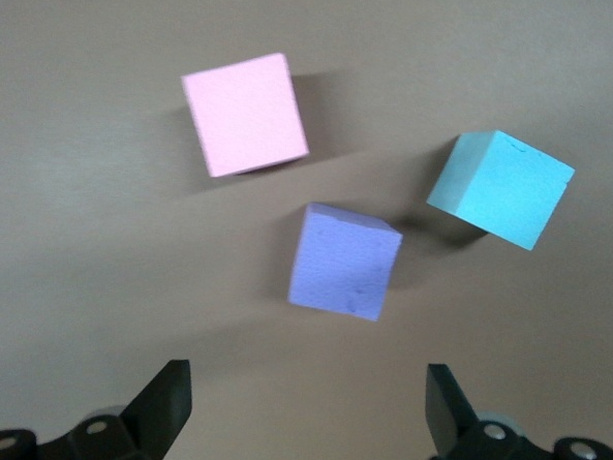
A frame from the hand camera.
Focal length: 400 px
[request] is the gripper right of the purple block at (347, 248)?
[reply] No.
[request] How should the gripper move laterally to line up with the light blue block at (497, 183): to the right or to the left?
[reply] right
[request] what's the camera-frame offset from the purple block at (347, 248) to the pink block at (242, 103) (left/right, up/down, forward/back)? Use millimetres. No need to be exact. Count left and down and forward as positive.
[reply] [+62, -85, -18]
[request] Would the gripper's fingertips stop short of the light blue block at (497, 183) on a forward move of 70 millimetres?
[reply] Yes.
